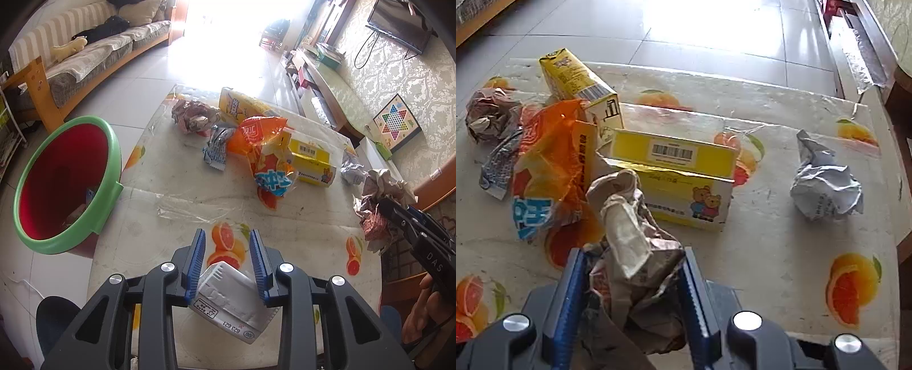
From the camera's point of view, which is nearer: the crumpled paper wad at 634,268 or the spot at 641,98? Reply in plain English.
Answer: the crumpled paper wad at 634,268
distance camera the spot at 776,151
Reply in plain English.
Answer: Approximately 353mm.
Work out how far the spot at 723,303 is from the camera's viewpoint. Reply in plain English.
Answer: It's about 87mm away.
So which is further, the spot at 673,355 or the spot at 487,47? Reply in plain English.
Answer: That's the spot at 487,47.
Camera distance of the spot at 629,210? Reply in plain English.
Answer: Roughly 115mm.
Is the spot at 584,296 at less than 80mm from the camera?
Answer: nope
